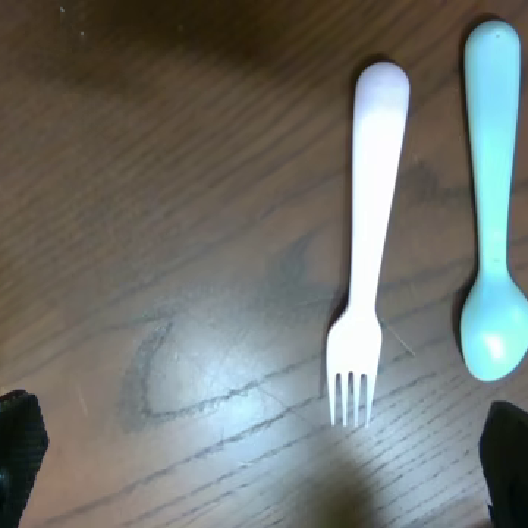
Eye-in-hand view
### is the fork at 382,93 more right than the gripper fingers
yes

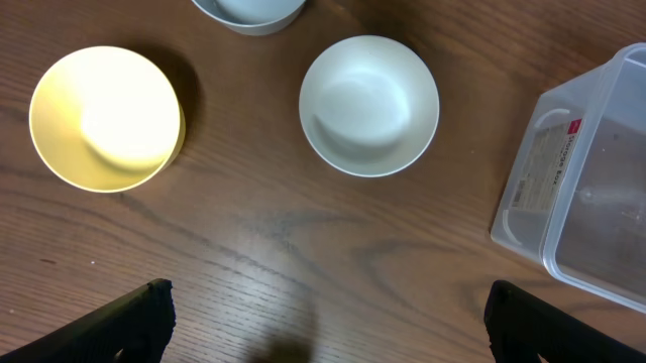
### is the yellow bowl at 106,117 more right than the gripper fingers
no

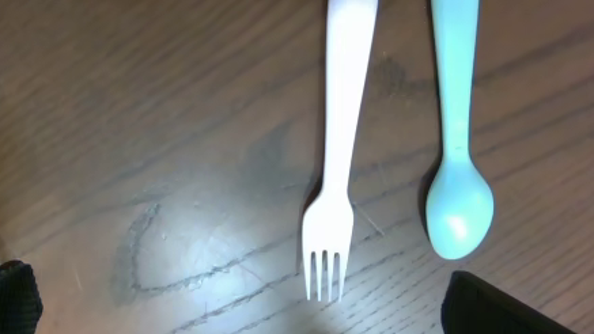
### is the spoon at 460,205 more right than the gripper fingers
yes

